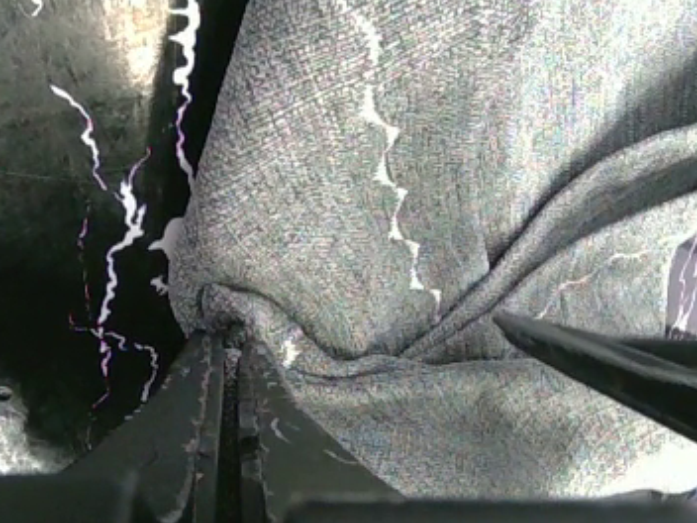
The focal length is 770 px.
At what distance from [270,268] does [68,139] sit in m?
0.05

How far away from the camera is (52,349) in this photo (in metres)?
0.12

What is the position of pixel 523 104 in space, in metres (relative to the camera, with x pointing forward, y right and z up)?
(0.203, 0.044, 0.040)

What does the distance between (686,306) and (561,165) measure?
197 millimetres

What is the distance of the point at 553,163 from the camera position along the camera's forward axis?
22.5 cm

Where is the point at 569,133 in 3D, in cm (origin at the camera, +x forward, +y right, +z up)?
(22.6, 6.1, 3.6)

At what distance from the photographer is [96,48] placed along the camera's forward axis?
0.11 metres

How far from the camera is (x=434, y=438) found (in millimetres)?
198

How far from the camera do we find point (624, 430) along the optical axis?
239 millimetres

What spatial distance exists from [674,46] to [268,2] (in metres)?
0.17

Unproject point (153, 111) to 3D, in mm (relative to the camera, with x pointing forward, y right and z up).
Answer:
(122, -32, 24)

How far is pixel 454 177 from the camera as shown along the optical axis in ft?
0.61

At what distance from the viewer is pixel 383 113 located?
0.15 metres

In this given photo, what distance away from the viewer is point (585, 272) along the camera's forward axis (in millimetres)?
256

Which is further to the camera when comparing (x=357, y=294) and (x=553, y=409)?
(x=553, y=409)

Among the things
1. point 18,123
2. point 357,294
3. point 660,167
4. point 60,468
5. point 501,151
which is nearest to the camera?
point 60,468

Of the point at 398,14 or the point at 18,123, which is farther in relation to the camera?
the point at 398,14

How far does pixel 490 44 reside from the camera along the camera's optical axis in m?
0.15

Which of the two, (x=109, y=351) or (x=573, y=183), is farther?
(x=573, y=183)

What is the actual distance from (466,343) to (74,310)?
0.12 meters

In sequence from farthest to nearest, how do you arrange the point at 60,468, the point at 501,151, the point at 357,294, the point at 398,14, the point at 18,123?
the point at 501,151 → the point at 357,294 → the point at 398,14 → the point at 18,123 → the point at 60,468

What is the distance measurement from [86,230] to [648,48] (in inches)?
7.41

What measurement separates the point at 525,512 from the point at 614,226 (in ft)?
0.75
